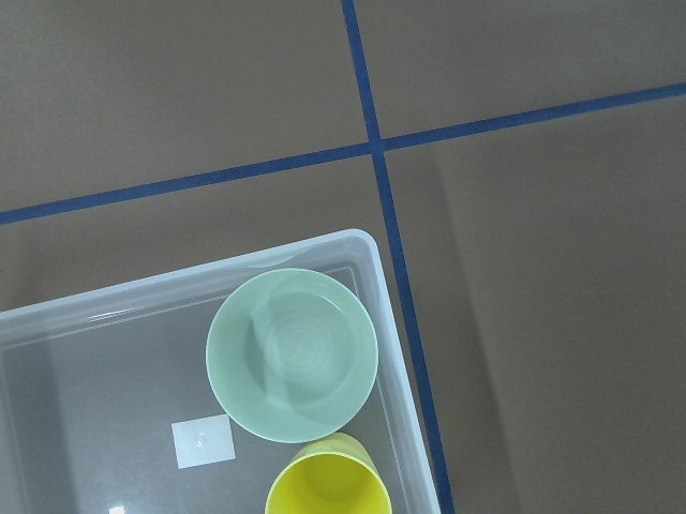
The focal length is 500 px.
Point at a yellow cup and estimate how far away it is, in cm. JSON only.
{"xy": [327, 484], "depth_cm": 37.8}
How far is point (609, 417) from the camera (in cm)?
38.3
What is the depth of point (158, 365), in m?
0.39
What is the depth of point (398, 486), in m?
0.38
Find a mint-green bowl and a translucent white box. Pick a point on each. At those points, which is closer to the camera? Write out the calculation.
Mint-green bowl: at (293, 353), depth ≈ 38.6 cm
Translucent white box: at (182, 275), depth ≈ 29.9 cm
Comparison: 29.9 < 38.6
Closer to the camera: translucent white box
